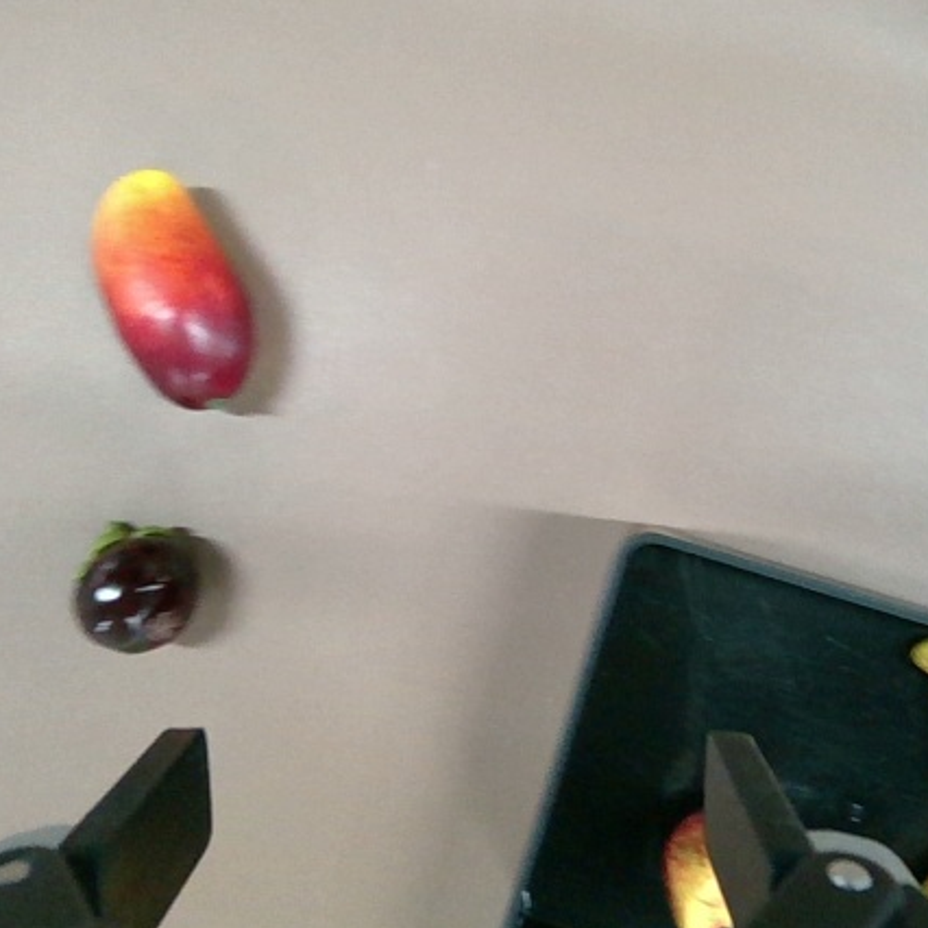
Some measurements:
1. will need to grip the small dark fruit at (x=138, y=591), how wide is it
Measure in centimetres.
5.7 cm
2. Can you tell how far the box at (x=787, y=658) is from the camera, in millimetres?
425 mm
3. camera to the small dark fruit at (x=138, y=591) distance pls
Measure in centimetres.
41.6 cm
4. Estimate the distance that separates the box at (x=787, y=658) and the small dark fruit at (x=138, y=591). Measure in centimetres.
32.6 cm
